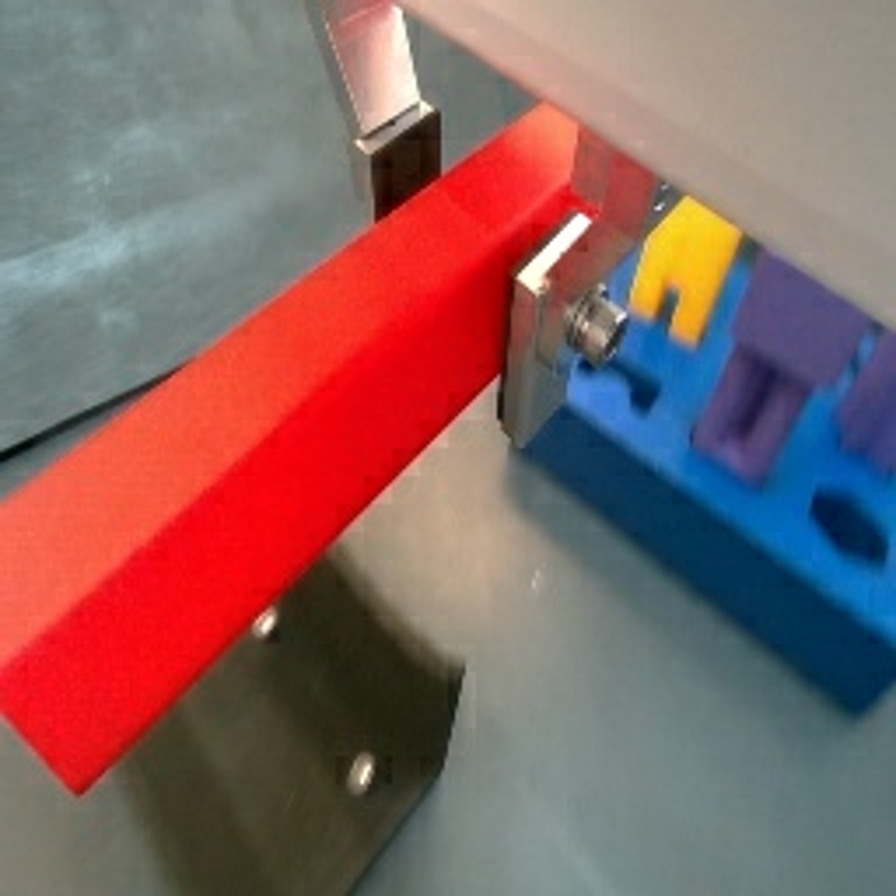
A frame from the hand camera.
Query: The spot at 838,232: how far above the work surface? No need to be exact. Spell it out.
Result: twenty-three centimetres
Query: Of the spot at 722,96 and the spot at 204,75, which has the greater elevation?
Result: the spot at 722,96
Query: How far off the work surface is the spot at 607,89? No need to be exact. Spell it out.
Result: twenty-three centimetres
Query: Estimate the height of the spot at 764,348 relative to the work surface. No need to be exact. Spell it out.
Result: eleven centimetres
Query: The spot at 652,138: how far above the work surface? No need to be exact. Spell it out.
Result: twenty-three centimetres
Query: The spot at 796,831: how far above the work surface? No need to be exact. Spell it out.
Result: zero centimetres
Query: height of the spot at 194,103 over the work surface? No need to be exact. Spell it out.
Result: ten centimetres
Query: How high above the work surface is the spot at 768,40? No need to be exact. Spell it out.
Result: twenty-four centimetres
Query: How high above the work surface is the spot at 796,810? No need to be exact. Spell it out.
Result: zero centimetres
